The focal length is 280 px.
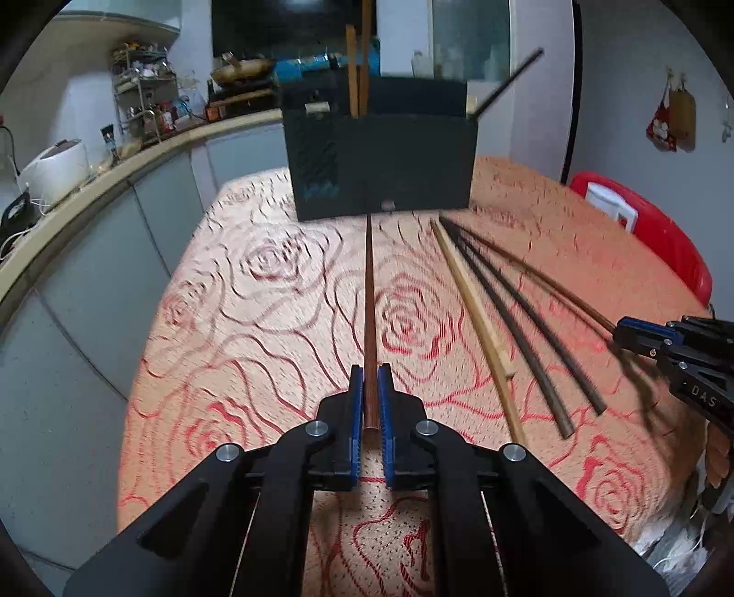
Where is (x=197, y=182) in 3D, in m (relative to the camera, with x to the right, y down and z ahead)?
(-0.708, -0.511, 0.950)

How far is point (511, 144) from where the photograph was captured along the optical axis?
2.645ft

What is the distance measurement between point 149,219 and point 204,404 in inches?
30.81

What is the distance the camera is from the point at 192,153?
2.834 ft

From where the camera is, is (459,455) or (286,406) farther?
(286,406)

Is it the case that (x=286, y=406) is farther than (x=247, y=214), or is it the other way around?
(x=247, y=214)

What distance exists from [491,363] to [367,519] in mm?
112

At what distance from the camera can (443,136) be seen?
25.4 cm

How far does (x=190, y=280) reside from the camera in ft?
0.78

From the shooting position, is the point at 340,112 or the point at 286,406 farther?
the point at 340,112

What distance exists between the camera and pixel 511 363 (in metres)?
0.15

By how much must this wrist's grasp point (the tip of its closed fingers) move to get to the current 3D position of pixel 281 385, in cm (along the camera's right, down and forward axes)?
(-4.9, 1.3, 2.5)

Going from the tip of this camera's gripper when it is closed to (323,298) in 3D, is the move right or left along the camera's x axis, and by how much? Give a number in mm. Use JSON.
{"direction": "left", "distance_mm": 32}

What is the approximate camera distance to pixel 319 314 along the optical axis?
0.648 feet

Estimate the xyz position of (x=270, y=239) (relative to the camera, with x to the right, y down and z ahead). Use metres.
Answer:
(-0.101, -0.069, 0.282)

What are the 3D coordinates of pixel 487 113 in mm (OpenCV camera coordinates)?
(488, -768, 867)

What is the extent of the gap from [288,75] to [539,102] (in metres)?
1.24

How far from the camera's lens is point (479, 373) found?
156mm

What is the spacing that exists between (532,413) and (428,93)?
326 mm

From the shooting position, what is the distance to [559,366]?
0.15 m

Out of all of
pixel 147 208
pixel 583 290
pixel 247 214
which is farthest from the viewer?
pixel 147 208

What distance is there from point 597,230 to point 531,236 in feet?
0.52

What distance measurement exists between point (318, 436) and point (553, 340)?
0.17 m

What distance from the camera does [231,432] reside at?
0.432 ft

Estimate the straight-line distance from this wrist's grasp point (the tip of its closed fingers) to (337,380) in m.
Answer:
0.03

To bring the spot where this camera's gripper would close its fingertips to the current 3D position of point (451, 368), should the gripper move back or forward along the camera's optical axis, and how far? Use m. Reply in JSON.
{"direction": "forward", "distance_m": 0.030}

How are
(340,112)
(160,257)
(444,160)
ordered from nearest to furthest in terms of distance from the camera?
1. (340,112)
2. (444,160)
3. (160,257)
